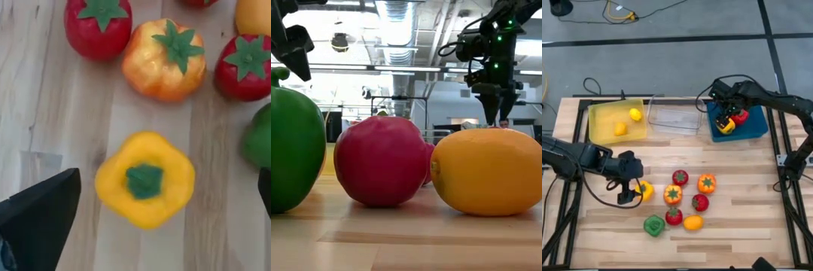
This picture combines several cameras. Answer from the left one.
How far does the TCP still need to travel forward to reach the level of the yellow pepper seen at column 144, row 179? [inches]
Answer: 2.4
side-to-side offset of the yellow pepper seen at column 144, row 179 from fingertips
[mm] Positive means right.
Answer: -12
